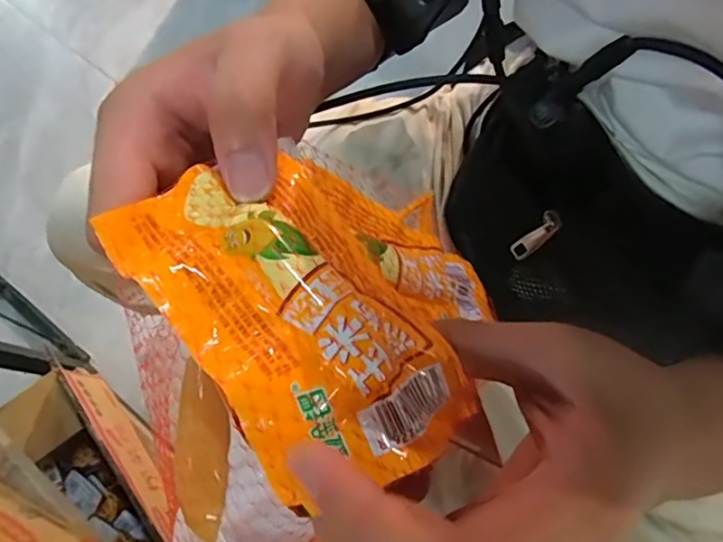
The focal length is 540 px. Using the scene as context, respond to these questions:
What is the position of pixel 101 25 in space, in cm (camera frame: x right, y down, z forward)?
(-61.1, -57.7, 127.4)

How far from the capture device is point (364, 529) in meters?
0.12

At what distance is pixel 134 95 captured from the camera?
18.6cm

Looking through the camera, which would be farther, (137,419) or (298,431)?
(137,419)

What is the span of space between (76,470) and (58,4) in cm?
108.4

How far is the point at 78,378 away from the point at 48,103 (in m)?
0.70

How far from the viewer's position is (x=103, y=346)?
1066 mm

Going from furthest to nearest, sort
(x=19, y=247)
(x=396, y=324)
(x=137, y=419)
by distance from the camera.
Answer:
(x=19, y=247) → (x=137, y=419) → (x=396, y=324)

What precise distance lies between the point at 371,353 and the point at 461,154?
34.0cm

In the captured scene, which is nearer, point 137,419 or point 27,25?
point 137,419

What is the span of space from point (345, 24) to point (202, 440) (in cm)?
20.4

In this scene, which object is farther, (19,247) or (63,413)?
(19,247)

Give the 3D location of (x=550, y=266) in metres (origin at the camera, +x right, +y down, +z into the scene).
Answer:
(0.134, -0.003, 0.385)

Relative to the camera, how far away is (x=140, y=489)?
840 millimetres

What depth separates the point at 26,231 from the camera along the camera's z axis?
1.16 meters

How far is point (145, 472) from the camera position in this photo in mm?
861

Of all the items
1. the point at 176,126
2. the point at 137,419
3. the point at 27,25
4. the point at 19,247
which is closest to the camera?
the point at 176,126

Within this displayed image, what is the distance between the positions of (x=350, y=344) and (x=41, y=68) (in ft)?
4.71

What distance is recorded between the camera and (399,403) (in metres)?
0.15

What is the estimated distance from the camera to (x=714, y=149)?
11.02 inches

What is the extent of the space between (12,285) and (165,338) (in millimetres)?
1080

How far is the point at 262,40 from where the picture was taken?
182 millimetres

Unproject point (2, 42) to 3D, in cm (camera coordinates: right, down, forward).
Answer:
(-85.9, -54.8, 129.5)
